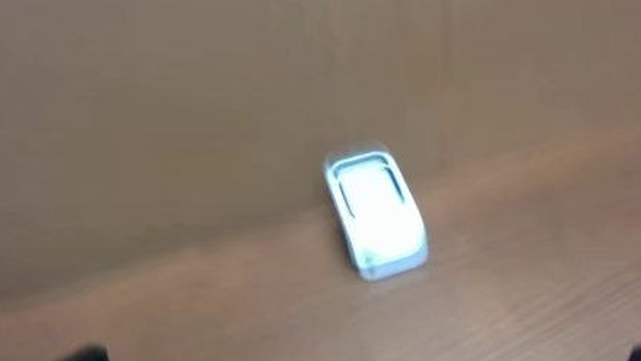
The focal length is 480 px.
Where along the depth axis is the spot at (384, 0), counting from the camera?
A) 0.309 m
B) 0.549 m
Answer: B
Depth ordering question: the spot at (22, 19) in front of the spot at (218, 91) relative to the camera?
A) No
B) Yes
Answer: B
What distance separates the spot at (158, 66) from the camera?
A) 0.537 m
B) 0.065 m
C) 0.131 m
D) 0.266 m
Answer: A
